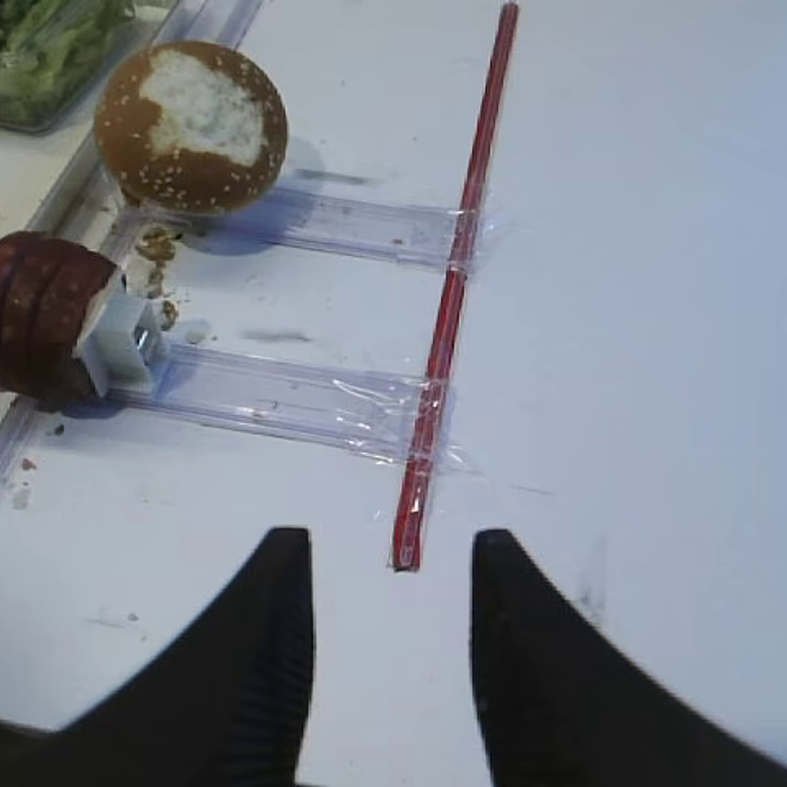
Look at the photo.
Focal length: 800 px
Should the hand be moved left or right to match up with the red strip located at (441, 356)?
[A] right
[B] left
A
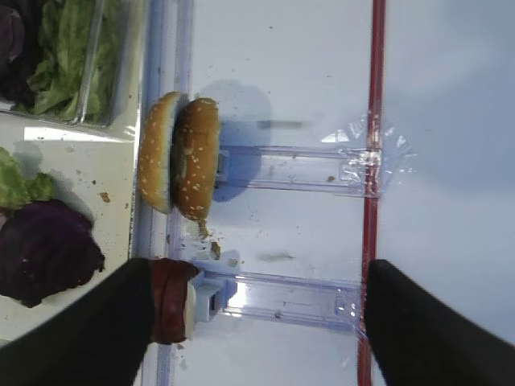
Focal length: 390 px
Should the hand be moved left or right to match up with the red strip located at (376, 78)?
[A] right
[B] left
A
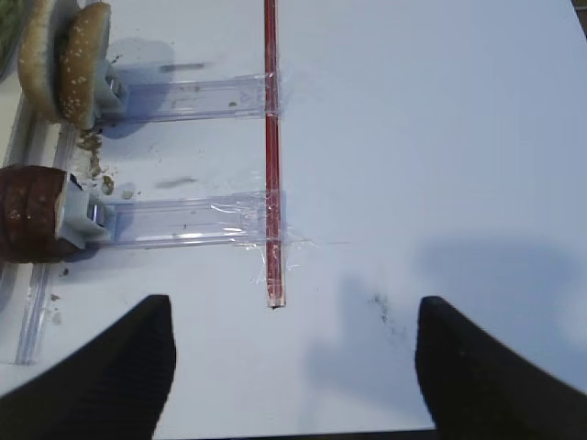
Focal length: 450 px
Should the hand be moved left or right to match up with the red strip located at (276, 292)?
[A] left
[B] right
A
